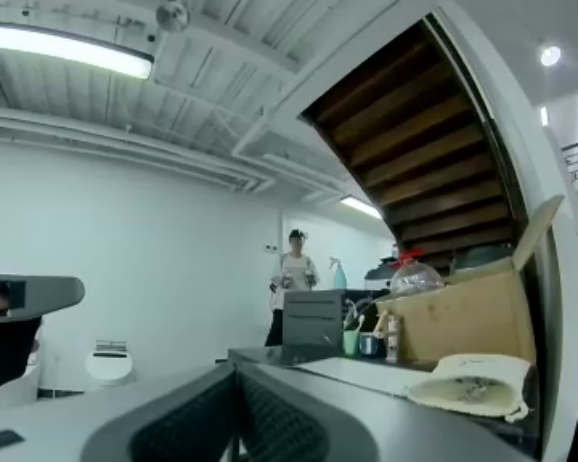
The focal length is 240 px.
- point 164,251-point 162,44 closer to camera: point 162,44
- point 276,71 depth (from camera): 1.70 meters
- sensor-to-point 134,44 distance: 1.37 meters
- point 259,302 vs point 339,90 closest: point 339,90
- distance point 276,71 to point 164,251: 2.04 meters
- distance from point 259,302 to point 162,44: 2.82 meters
